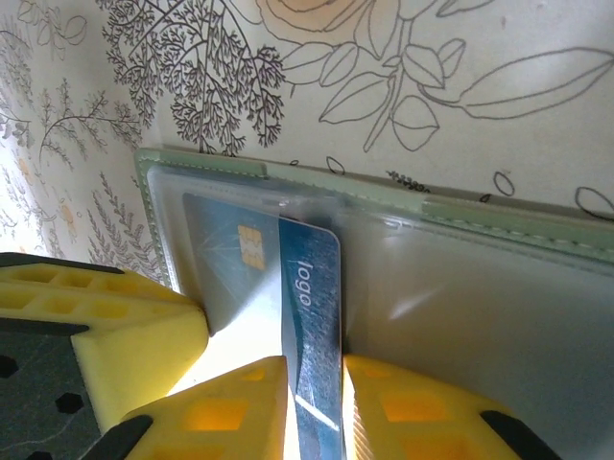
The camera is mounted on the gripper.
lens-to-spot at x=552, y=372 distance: 7 cm
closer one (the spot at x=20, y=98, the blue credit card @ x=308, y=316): the blue credit card @ x=308, y=316
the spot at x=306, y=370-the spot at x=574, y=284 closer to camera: the spot at x=574, y=284
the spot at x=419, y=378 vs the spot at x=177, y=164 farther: the spot at x=177, y=164
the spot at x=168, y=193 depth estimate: 12 cm
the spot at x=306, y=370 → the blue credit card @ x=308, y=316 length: 2 cm
